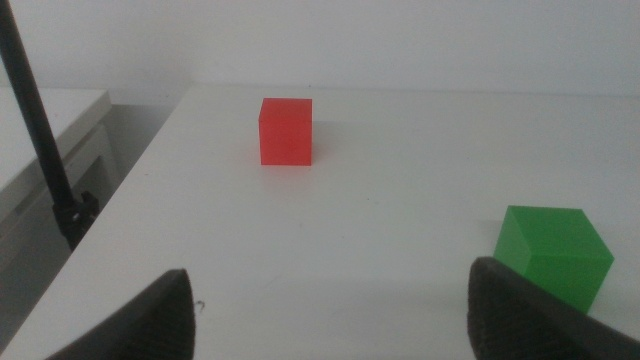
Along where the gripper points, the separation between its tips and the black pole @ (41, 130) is 30.7 centimeters.
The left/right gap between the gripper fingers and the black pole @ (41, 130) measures 25.8 centimeters left.
